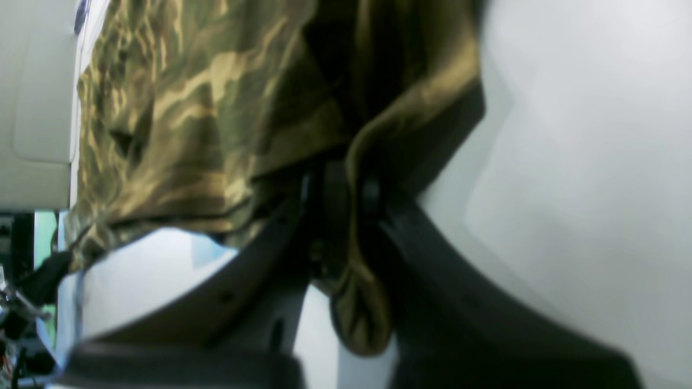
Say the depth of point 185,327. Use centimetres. about 5.2cm
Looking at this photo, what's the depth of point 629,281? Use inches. about 2.9in
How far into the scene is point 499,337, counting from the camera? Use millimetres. about 51mm
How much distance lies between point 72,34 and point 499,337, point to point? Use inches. about 35.1in
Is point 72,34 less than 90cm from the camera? yes
